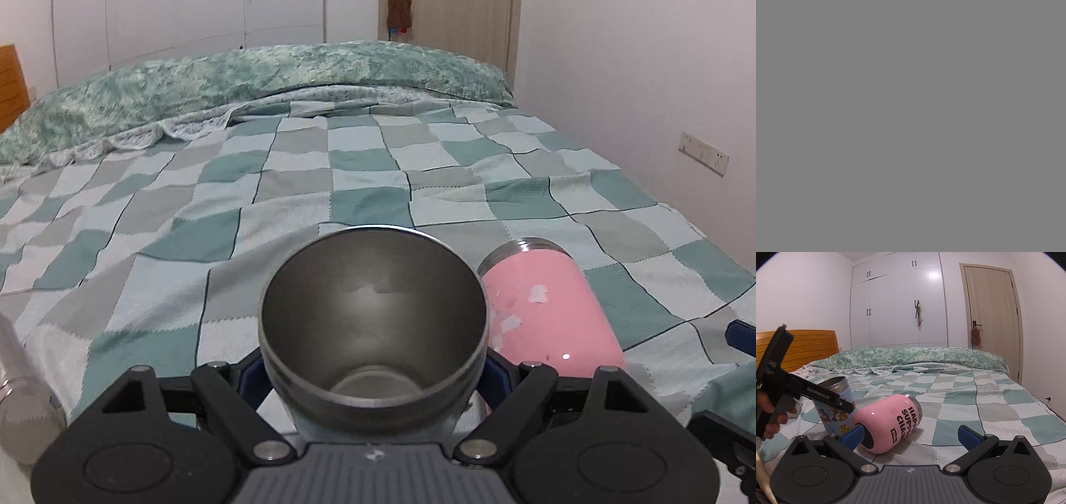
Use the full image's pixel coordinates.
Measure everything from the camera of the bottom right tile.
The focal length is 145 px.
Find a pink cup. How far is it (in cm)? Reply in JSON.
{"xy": [890, 422], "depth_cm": 20.7}
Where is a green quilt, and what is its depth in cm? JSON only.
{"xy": [911, 357], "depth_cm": 101.5}
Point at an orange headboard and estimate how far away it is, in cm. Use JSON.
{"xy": [804, 345], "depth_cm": 140.4}
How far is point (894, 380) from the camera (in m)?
0.741
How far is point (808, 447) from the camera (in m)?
0.063
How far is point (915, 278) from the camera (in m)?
1.802
